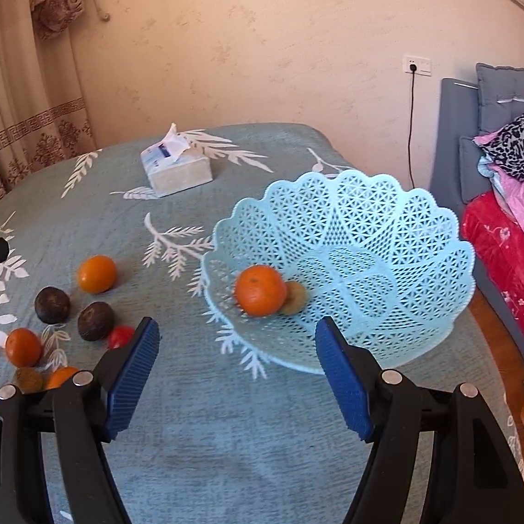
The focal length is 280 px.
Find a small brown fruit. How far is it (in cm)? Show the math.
Position in the image: (295, 300)
Endpoints: (290, 315), (298, 282)
Apparent span = sqrt((298 - 290)**2 + (315 - 282)**2) = 34 px
Physical span ~ 2.7 cm
Depth = focal length * physical span / apparent span = 280 * 2.7 / 34 = 22.2 cm
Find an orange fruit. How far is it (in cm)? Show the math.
Position in the image: (259, 292)
Endpoints: (248, 268), (272, 313)
Apparent span = sqrt((272 - 248)**2 + (313 - 268)**2) = 51 px
Physical span ~ 3.7 cm
Depth = focal length * physical span / apparent span = 280 * 3.7 / 51 = 20.3 cm
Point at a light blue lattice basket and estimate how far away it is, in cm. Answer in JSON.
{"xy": [379, 258], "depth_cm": 24.7}
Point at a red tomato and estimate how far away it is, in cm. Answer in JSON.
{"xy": [113, 339], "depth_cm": 20.3}
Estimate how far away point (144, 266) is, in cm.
29.9
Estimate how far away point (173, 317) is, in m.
0.242
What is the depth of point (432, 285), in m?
0.187
